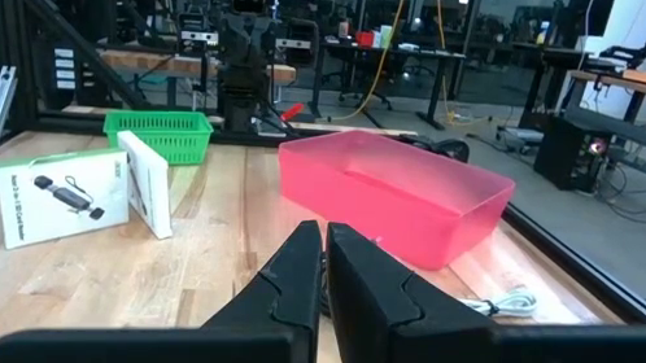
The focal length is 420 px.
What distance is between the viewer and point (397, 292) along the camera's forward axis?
7.0 centimetres

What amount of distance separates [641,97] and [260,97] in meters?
3.804

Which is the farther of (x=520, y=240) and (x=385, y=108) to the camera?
(x=385, y=108)

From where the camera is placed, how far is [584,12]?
364.6cm

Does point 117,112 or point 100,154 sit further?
point 117,112

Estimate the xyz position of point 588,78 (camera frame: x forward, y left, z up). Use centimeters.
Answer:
(335.8, -203.5, 79.6)

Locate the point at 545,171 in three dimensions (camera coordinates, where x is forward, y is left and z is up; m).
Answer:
(3.419, -1.732, 0.079)

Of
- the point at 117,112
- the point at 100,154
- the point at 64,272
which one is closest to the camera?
the point at 64,272

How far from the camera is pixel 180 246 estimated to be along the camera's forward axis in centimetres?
42.4

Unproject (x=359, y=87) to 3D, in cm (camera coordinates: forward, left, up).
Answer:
(458.7, -39.1, 102.1)

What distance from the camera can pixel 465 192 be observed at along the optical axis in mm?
589

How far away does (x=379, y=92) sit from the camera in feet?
15.784

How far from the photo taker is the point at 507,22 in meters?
4.752

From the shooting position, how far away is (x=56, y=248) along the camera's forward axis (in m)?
0.390

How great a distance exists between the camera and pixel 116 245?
40.9 cm

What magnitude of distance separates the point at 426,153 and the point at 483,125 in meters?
4.438

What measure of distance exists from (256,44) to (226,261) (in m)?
0.297

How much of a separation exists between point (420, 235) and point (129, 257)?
0.288m

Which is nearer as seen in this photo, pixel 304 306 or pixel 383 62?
pixel 304 306

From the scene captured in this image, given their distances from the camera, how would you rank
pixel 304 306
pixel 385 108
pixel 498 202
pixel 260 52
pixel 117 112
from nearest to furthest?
pixel 304 306 → pixel 498 202 → pixel 260 52 → pixel 117 112 → pixel 385 108

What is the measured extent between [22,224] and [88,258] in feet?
0.229

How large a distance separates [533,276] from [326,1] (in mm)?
4121

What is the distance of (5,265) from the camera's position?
0.357 metres
